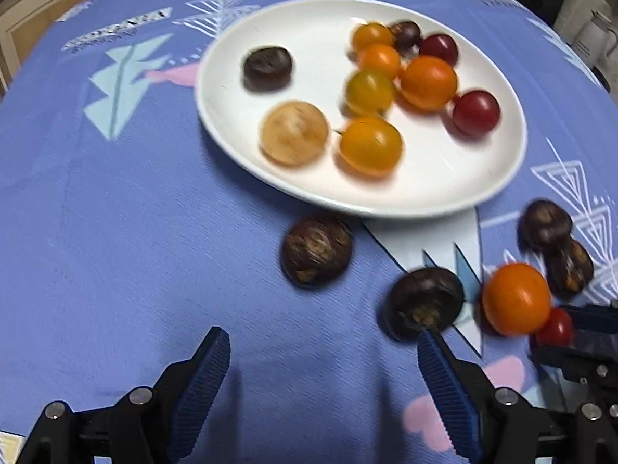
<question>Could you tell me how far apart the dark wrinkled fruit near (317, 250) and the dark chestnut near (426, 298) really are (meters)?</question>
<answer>My estimate is 0.061 meters.</answer>
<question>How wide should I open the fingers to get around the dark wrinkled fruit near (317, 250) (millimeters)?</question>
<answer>The dark wrinkled fruit near (317, 250): about 38 millimeters.</answer>
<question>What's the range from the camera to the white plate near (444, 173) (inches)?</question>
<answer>Looks like 8.2 inches.</answer>
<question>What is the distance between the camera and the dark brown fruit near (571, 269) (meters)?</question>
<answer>0.174 meters from the camera.</answer>
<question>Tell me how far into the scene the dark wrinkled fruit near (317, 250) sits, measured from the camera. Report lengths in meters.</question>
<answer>Close to 0.167 meters.</answer>
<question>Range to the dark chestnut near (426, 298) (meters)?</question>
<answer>Depth: 0.153 meters.</answer>
